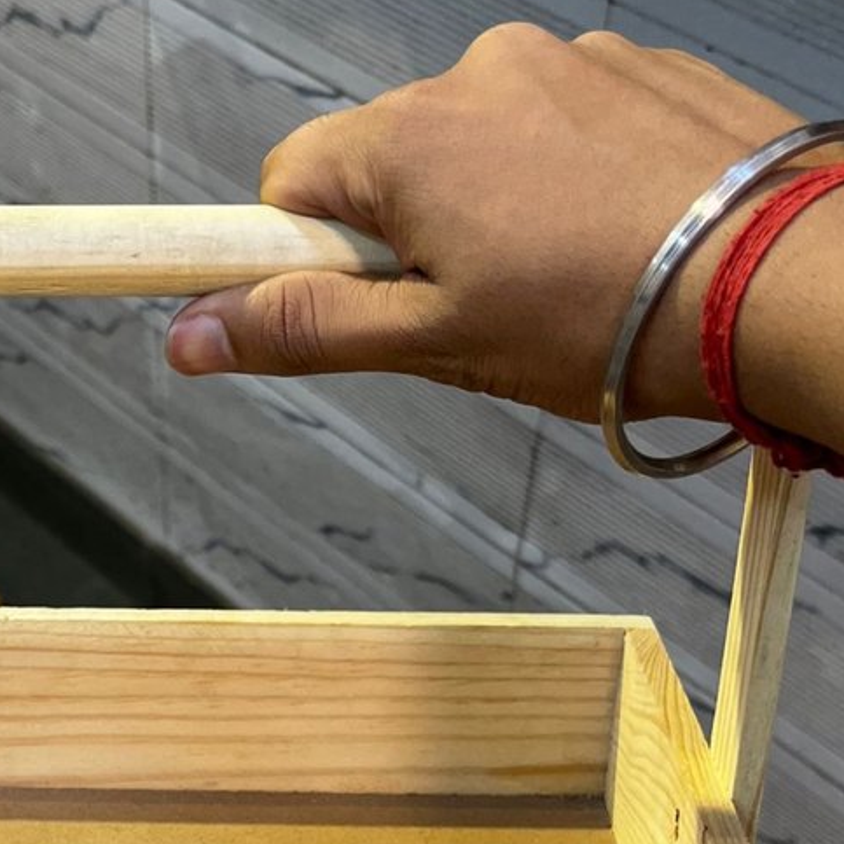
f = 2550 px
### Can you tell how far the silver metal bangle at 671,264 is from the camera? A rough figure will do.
Around 42 centimeters.

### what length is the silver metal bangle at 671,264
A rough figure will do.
Around 6 centimeters.

